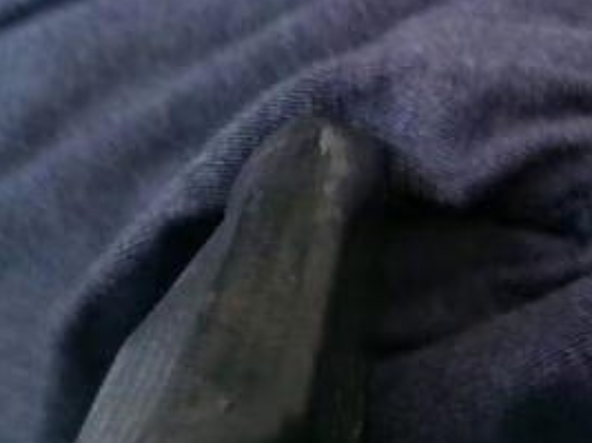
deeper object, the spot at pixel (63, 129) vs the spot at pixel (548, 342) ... The spot at pixel (63, 129)
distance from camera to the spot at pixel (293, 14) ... 13.9cm
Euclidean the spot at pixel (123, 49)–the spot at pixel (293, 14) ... 2.8cm
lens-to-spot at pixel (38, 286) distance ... 12.6cm
